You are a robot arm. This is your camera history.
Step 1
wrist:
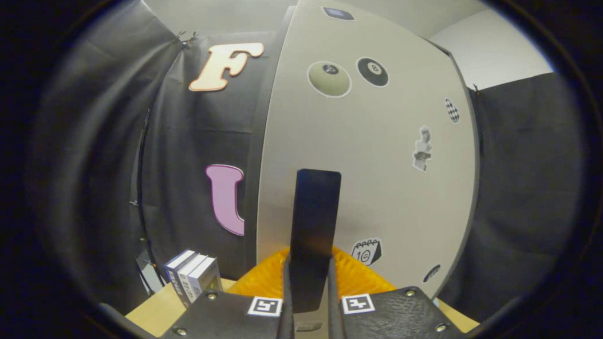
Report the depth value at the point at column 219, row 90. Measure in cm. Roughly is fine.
approx. 64 cm
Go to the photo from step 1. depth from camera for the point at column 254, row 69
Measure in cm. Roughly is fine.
approx. 65 cm
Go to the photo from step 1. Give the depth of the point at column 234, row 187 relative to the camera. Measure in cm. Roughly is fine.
approx. 59 cm
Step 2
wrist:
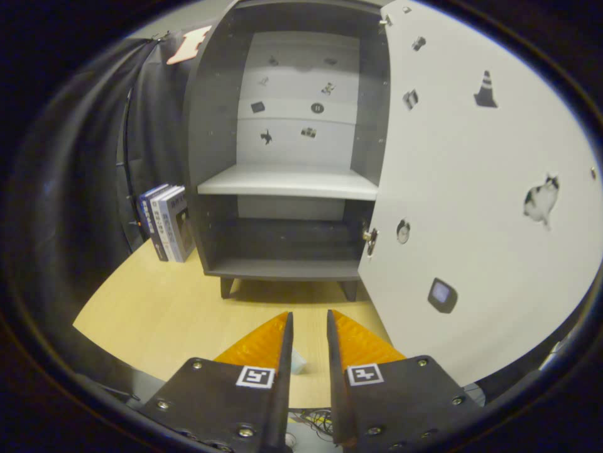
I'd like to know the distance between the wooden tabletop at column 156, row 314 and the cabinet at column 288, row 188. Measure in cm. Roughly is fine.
approx. 46 cm
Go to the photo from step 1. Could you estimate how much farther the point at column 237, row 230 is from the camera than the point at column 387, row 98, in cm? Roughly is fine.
approx. 40 cm
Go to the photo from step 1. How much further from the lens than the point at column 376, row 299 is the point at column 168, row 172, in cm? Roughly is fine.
approx. 54 cm
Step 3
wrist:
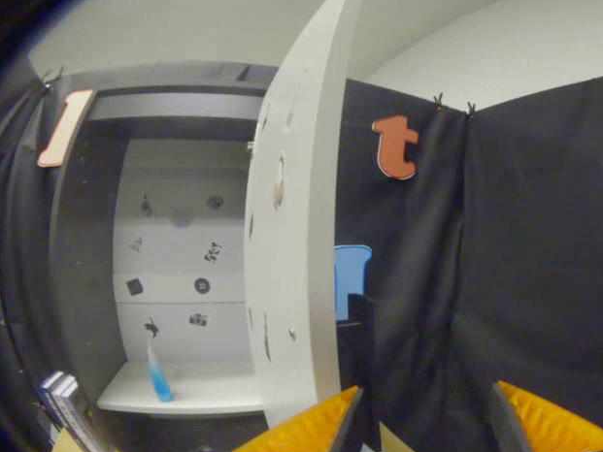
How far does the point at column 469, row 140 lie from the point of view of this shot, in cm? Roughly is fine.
approx. 128 cm
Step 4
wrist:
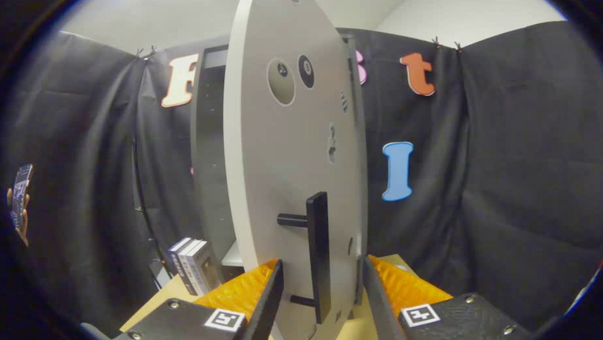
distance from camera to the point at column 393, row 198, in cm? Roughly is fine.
approx. 101 cm
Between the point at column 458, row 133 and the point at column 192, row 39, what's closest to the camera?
the point at column 192, row 39
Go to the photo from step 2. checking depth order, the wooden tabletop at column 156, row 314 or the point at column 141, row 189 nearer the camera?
the wooden tabletop at column 156, row 314
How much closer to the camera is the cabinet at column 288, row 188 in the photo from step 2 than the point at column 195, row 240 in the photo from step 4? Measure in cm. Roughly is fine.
36 cm
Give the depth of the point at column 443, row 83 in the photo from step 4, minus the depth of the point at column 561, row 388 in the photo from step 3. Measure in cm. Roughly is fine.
28 cm
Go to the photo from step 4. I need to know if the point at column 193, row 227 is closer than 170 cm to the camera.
yep
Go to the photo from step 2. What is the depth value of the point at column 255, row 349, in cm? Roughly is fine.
approx. 9 cm
